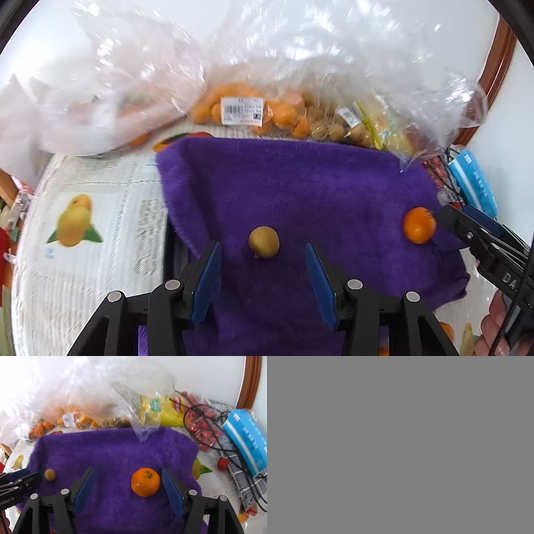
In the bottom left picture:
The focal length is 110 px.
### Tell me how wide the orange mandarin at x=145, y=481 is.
4.4 cm.

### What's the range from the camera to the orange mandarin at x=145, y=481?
14.9 cm.

